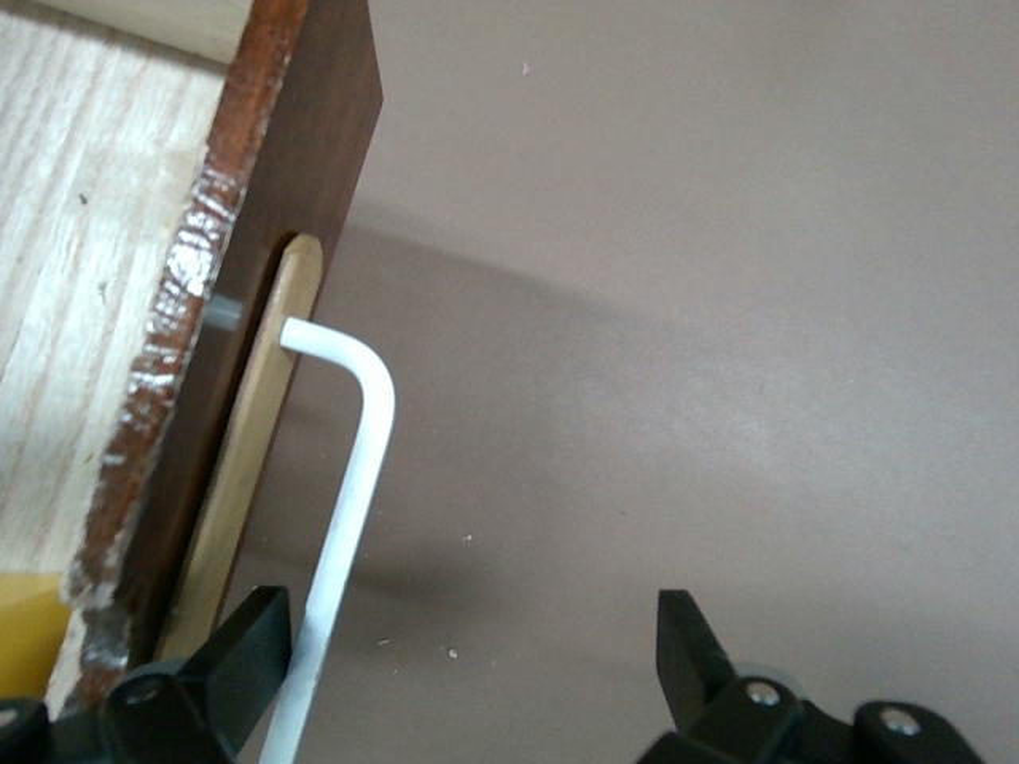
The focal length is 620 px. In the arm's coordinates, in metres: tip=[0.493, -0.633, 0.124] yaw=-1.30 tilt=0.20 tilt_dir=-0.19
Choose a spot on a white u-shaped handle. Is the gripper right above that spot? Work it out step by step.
White u-shaped handle: pixel (338, 526)
Spot straight below the gripper: (469, 545)
Gap right in the picture: about -0.032 m
Gap up in the picture: about 0.030 m
Picture right, in the arm's axes = (cos(yaw), sin(yaw)) = (cos(-1.30), sin(-1.30)) = (0.267, -0.964)
Picture up, in the arm's axes = (-sin(yaw), cos(yaw)) = (0.964, 0.267)
Move = gap right * picture right + gap up * picture up = -0.032 * (0.267, -0.964) + 0.030 * (0.964, 0.267) = (0.020, 0.039) m
Goal = tip + move = (0.493, -0.633) + (0.020, 0.039) = (0.513, -0.594) m
Distance to move = sqrt(0.020^2 + 0.039^2) = 0.044 m
Lined up (within 0.02 m)? 0.044 >= 0.02, so no
